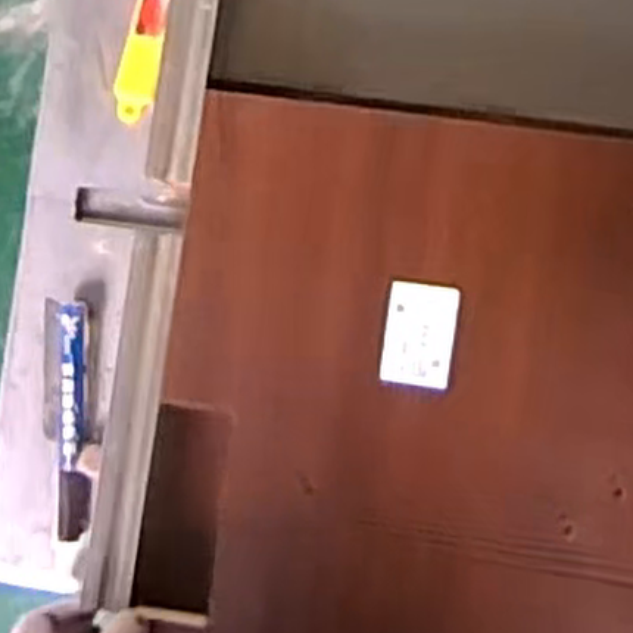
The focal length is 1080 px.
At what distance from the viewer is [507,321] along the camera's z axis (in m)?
0.653

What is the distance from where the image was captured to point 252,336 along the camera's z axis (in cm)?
67.6

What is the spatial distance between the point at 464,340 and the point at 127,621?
0.267 m

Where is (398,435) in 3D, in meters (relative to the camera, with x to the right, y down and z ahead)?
(0.050, 0.072, 0.657)

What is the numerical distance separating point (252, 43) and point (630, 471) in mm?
396

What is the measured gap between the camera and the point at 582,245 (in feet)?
2.137

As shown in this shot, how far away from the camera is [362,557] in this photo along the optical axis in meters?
0.654

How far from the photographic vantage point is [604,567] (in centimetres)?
63.7

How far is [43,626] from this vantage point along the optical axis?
67.1 cm

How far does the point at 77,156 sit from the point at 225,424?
0.748ft

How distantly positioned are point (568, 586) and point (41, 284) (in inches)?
16.04

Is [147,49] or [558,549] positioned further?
[147,49]

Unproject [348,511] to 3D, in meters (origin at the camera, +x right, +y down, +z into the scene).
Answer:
(0.019, 0.120, 0.658)

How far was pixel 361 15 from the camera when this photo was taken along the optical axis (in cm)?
78.4

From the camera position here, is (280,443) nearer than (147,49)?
Yes

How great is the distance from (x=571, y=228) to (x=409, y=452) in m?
0.165

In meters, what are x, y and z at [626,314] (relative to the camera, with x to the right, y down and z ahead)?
(0.185, -0.001, 0.649)

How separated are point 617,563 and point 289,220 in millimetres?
286

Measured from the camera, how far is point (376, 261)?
66.5 centimetres

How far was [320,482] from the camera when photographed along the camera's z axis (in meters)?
0.662
